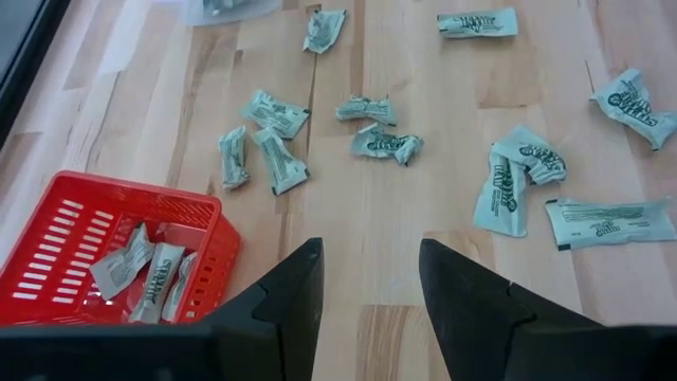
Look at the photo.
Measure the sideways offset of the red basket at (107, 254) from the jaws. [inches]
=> 8.0 inches left
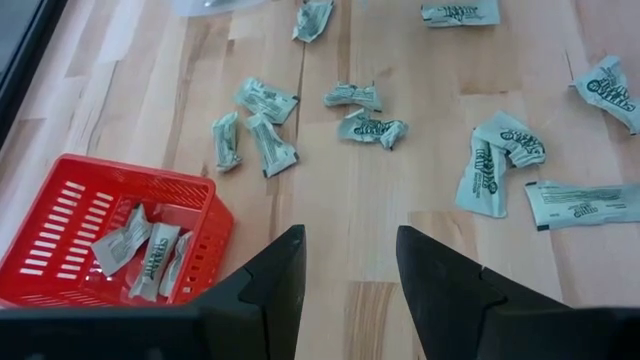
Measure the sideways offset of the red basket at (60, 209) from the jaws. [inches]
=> 8.7 inches left
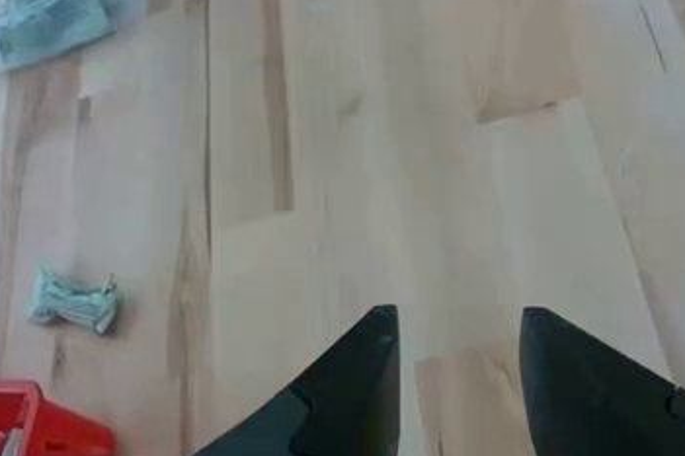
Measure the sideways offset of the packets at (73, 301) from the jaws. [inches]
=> 6.4 inches left
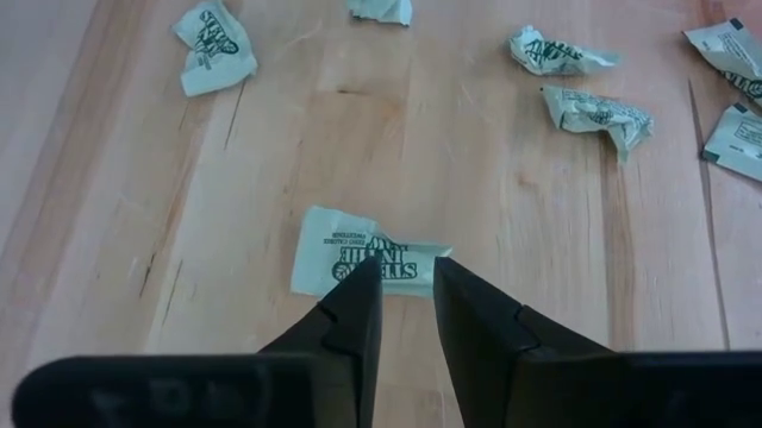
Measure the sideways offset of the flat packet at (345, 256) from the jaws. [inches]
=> 0.9 inches left
